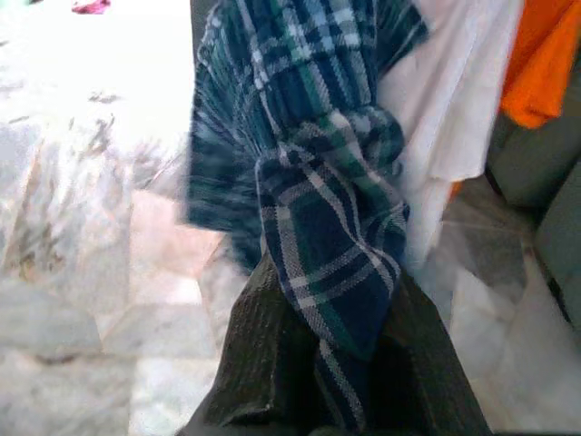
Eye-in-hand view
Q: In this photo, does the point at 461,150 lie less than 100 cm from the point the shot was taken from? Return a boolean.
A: True
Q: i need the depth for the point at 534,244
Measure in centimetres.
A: Approx. 101.3 cm
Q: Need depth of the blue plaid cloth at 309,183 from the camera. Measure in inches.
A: Approx. 2.7 in
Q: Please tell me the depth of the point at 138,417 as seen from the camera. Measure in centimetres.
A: Approx. 72.7 cm
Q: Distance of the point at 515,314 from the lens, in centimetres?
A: Approx. 89.7 cm
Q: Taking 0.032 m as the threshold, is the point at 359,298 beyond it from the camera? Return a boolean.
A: True
